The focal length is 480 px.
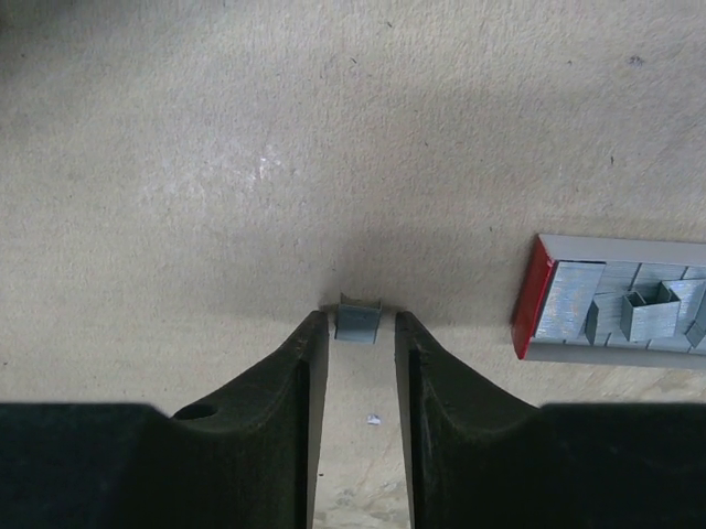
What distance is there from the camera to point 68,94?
0.12 m

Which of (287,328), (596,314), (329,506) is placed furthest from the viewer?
(329,506)

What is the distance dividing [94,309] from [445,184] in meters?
0.12

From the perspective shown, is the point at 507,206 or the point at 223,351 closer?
the point at 507,206

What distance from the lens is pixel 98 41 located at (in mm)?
112

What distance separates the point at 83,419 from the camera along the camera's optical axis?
3.4 cm

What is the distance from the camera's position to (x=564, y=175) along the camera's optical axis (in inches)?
4.77

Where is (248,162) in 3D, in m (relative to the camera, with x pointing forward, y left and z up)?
(0.126, 0.027, 0.026)

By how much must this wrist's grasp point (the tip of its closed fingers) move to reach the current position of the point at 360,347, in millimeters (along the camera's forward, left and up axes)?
(10, 0, -10)

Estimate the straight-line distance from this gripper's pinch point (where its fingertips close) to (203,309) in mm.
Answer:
51

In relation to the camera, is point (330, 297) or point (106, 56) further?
point (330, 297)

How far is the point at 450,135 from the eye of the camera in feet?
0.39

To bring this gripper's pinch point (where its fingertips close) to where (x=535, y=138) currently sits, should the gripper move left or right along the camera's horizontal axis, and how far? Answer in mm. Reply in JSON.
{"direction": "right", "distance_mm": 42}

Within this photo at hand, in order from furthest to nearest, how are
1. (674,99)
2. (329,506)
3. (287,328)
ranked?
(329,506) → (287,328) → (674,99)

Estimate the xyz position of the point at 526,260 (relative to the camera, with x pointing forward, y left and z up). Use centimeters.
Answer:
(13.6, -5.0, 0.1)

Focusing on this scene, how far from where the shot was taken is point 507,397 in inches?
3.22

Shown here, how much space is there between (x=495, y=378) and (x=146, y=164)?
12.8 centimetres

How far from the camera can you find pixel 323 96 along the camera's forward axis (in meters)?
0.12

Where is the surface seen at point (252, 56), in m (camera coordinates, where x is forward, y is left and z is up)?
(0.111, 0.023, 0.048)

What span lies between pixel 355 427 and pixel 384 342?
0.04m

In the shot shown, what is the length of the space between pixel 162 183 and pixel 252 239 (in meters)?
0.03

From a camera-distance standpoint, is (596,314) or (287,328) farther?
(287,328)

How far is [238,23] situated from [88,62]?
0.125ft

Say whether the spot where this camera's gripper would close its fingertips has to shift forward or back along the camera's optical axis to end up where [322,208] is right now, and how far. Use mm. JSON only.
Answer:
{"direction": "back", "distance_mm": 18}

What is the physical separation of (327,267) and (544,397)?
0.09 m

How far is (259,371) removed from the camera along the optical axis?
0.10m

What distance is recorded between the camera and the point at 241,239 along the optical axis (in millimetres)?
139
